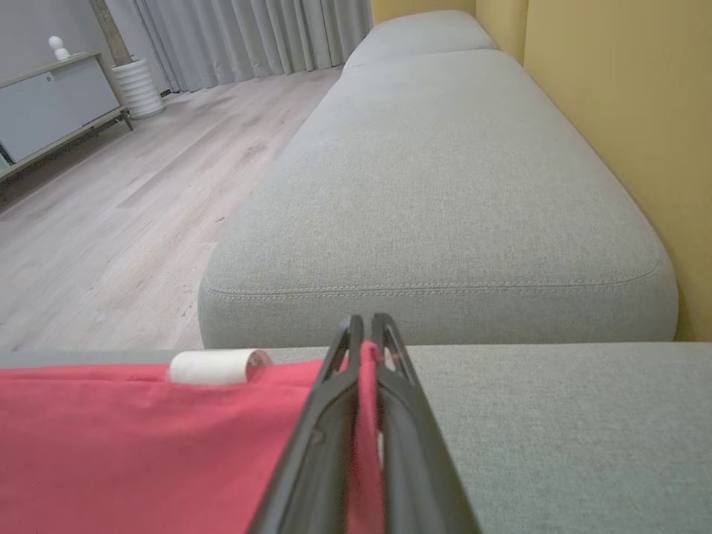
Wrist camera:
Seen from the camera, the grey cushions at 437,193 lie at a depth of 1.5 ft.
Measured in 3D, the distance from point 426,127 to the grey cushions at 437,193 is 0.7 ft.
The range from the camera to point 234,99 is 9.4 ft.
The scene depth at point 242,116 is 7.9 ft.
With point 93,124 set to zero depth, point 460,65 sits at -4.4 ft.
